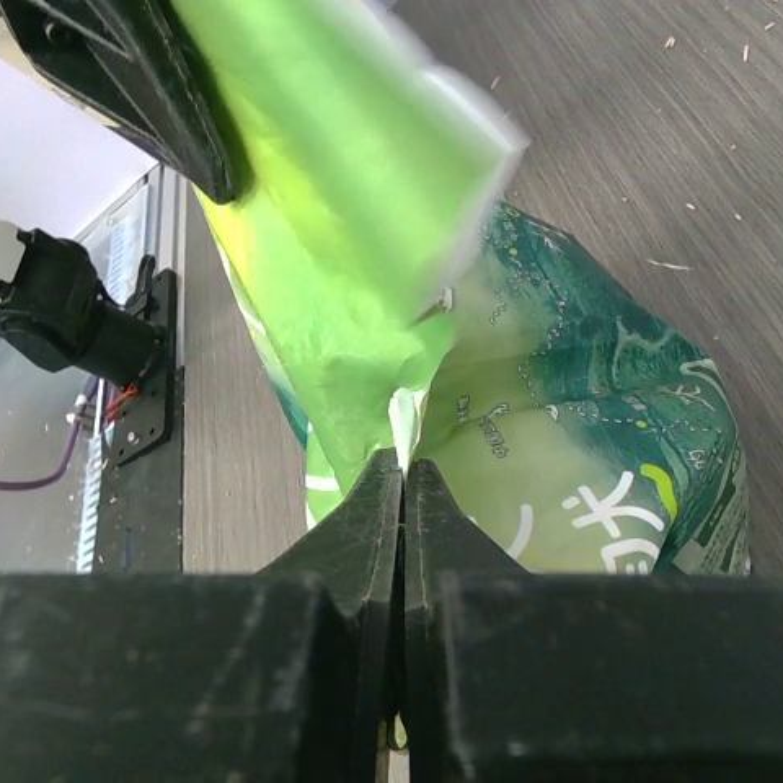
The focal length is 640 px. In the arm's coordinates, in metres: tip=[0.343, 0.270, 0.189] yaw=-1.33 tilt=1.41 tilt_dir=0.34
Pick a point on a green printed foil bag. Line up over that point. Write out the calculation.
Green printed foil bag: pixel (573, 423)
Spot straight below the gripper: (617, 596)
Gap right in the image ≈ 0.030 m (as if seen from straight overhead; perspective puts the point's pixel left of the landing spot)
Gap up in the image ≈ 0.020 m
Image right, in the arm's axes = (cos(yaw), sin(yaw)) = (cos(-1.33), sin(-1.33)) = (0.238, -0.971)
Image up, in the arm's axes = (-sin(yaw), cos(yaw)) = (0.971, 0.238)
Move = gap right × image right + gap up × image up = 0.030 × (0.238, -0.971) + 0.020 × (0.971, 0.238) = (0.027, -0.024) m
Target = tip + move = (0.343, 0.270) + (0.027, -0.024) = (0.370, 0.246) m
Length of the move = √(0.027² + (-0.024)²) = 0.036 m
Lined up to begin with (within 0.02 m)? 0.036 ≥ 0.02, so no
